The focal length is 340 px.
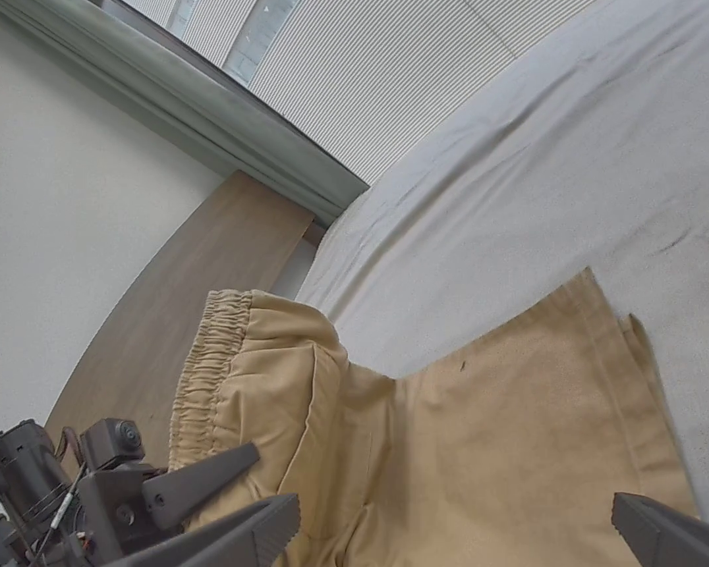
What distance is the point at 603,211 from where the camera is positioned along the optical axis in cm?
23.0

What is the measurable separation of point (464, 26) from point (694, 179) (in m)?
1.10

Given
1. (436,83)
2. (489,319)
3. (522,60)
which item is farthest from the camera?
(436,83)

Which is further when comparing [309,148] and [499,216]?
[309,148]

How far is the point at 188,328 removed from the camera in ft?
3.46

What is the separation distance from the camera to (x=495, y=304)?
288mm

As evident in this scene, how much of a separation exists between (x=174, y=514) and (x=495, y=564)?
18.2 centimetres

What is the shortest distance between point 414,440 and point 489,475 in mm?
96

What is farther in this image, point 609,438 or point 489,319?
point 489,319

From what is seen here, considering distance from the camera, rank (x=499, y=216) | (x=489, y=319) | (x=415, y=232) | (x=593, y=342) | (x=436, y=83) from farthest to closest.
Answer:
(x=436, y=83), (x=415, y=232), (x=499, y=216), (x=489, y=319), (x=593, y=342)

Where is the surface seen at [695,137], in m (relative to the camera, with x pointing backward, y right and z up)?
(-0.176, 0.257, 0.131)

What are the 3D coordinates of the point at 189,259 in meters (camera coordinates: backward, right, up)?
(-1.171, -0.564, 0.087)

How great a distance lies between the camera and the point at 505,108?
60.9cm

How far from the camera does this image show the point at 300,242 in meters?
1.54

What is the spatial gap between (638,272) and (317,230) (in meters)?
1.44

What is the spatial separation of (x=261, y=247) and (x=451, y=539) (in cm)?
126.1

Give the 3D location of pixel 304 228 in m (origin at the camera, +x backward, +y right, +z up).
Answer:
(-1.482, -0.215, 0.231)

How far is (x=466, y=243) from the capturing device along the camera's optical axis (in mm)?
401

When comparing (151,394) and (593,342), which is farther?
(151,394)

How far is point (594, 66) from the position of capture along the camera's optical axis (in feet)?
1.32

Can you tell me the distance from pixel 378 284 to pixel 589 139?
0.39 meters

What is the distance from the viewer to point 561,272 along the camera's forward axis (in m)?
0.23

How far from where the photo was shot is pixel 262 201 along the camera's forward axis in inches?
57.02
